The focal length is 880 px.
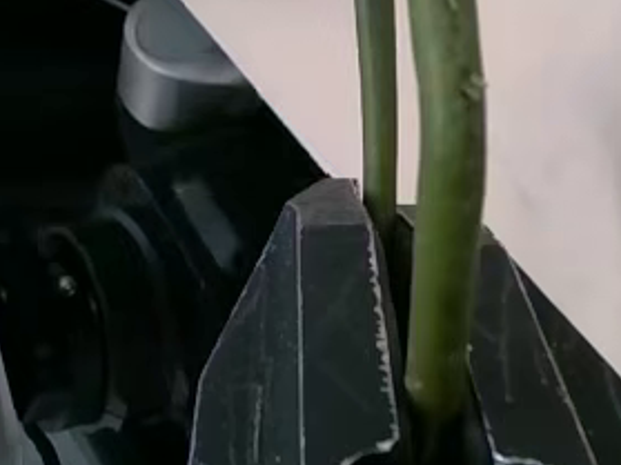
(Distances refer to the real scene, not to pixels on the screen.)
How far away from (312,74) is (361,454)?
0.128 meters

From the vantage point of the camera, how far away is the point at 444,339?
6.4cm

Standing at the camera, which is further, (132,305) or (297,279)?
(132,305)

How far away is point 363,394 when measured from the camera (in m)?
0.062

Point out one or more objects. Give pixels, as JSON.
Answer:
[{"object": "wire", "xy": [435, 25]}]

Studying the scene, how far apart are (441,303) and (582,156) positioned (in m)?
0.077

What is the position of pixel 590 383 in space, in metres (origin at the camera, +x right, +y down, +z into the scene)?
(0.020, 0.011, 0.065)

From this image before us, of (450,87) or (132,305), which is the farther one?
(132,305)

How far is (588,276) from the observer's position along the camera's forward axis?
135 mm

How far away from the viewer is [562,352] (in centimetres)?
6.7

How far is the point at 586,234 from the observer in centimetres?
13.4

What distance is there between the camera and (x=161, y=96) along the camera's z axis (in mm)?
399

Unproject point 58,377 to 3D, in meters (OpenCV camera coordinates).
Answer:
(-0.094, 0.053, 0.333)

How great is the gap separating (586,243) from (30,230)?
271 millimetres

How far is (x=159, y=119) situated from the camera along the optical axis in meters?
0.408

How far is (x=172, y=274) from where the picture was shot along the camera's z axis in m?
0.357
